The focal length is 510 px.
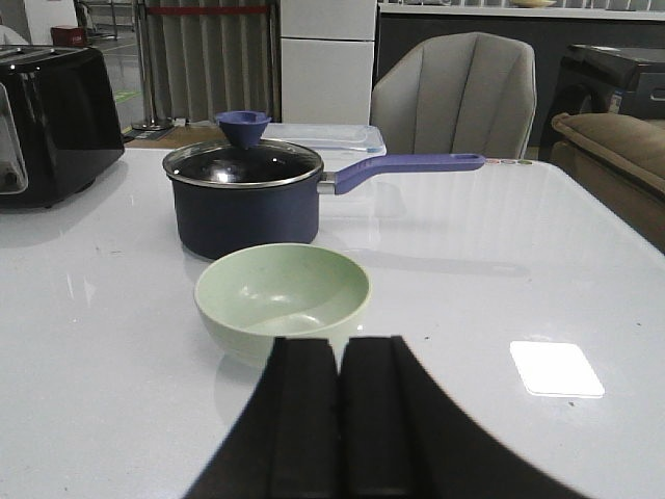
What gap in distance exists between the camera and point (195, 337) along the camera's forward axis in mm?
429

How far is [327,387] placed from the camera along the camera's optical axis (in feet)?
0.310

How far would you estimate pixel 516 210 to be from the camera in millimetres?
700

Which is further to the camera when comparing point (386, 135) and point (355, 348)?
point (386, 135)

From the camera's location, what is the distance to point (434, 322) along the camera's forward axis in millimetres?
456

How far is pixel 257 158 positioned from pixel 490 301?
29.5cm

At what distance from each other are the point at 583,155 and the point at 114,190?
1.382 metres

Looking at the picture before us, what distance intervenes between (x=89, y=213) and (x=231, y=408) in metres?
0.401

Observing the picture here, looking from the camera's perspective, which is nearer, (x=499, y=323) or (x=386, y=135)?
(x=499, y=323)

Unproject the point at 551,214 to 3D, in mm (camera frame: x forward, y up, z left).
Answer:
(691, 31, -298)

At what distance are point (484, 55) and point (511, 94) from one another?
0.163 meters

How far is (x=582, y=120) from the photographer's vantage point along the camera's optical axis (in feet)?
5.399

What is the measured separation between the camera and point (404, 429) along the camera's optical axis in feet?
0.278

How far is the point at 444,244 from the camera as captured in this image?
59.7 cm

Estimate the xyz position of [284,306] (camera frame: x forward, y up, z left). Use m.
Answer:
(0.468, -0.063, 0.041)

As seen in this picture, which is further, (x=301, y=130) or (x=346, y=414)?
(x=301, y=130)

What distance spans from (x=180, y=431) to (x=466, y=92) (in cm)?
146.4

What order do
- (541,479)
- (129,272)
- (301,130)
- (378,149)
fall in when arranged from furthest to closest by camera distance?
(301,130), (378,149), (129,272), (541,479)

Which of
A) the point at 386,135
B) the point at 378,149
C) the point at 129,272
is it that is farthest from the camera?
the point at 386,135

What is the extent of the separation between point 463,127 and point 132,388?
141.4cm

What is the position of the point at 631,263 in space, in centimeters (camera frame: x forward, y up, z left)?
(56.9, -2.9, -33.3)

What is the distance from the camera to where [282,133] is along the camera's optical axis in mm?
737

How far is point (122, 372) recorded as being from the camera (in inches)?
15.23
